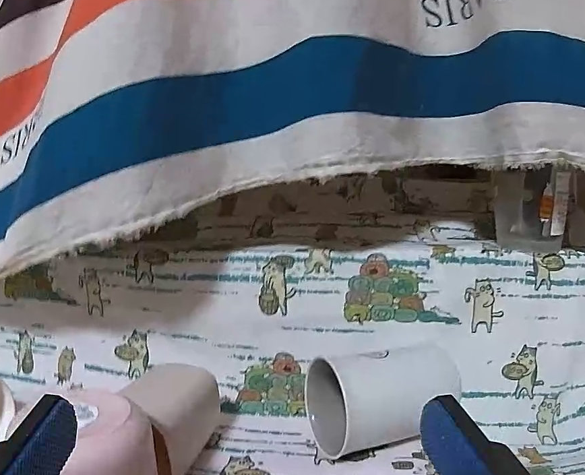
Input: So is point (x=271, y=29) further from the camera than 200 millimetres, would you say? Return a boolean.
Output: true
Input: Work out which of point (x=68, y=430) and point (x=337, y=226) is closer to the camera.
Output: point (x=68, y=430)
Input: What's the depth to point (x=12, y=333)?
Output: 406 millimetres
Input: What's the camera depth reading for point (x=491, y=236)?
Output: 422 millimetres
